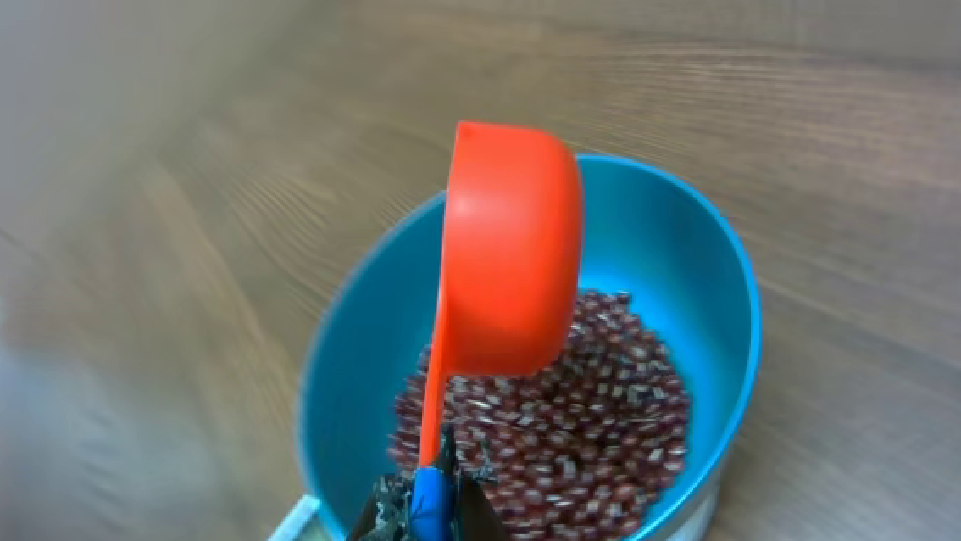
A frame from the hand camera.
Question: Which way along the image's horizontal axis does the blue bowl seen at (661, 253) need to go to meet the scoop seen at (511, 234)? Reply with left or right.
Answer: left

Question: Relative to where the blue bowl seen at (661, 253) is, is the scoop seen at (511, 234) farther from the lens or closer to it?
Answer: closer

